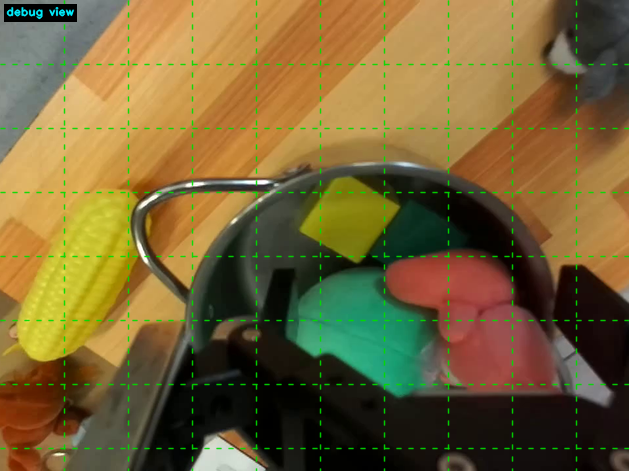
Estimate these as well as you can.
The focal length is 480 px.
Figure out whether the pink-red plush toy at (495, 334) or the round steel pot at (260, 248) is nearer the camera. pink-red plush toy
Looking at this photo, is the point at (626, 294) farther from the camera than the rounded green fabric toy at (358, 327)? yes
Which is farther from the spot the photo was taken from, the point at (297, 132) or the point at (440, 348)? point at (297, 132)
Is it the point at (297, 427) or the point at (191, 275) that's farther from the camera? point at (191, 275)
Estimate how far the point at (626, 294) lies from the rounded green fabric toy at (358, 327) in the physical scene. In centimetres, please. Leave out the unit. 15.7
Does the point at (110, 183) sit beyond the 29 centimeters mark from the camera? no
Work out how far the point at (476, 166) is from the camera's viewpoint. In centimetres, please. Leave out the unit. 21.5
